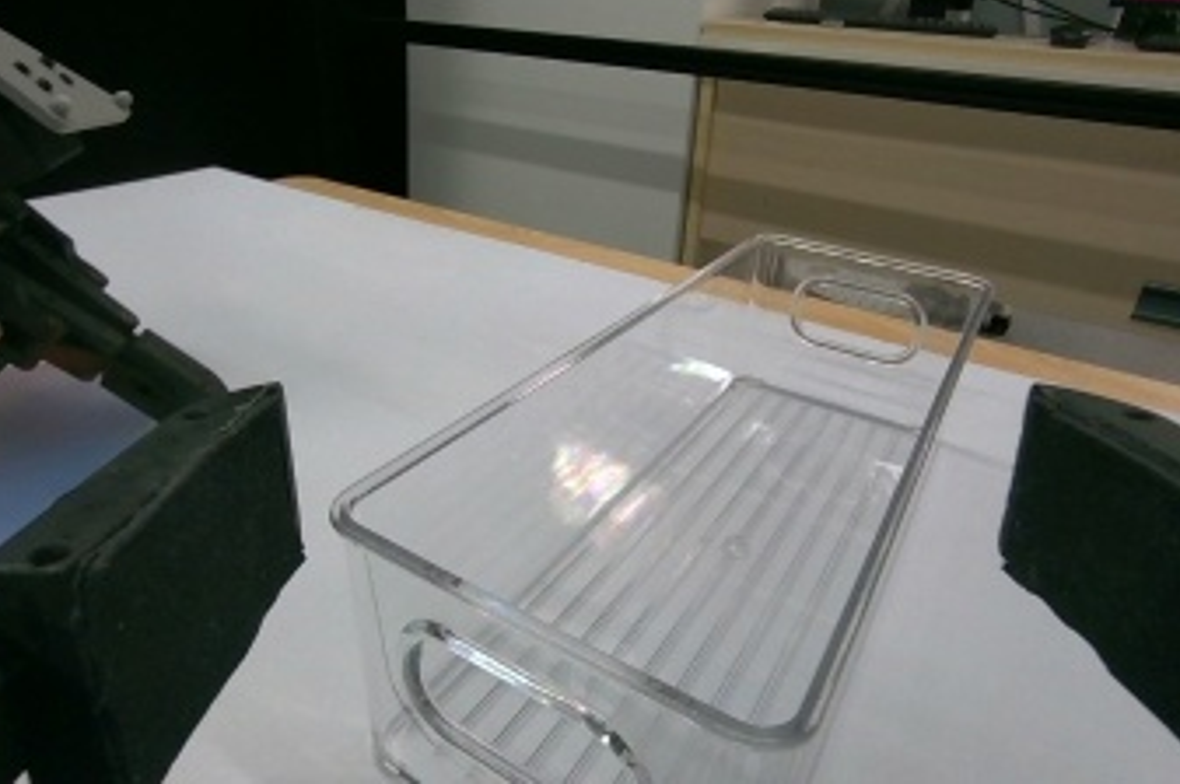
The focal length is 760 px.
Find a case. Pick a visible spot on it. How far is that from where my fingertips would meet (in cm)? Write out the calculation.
Where the fingertips would meet: pixel (639, 406), depth ≈ 11.2 cm
Case: pixel (625, 544), depth ≈ 25.5 cm
Ahead = object depth − fingertip depth = 25.5 − 11.2 = 14.3 cm
Right of the fingertips ≈ 0.6 cm
Down from the fingertips ≈ 5.5 cm
Straight-line distance = √(ahead² + right² + down²) = √(14.3² + 0.6² + 5.5²) = 15.3 cm
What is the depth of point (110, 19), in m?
1.30
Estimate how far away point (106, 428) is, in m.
0.30
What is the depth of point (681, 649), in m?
0.21
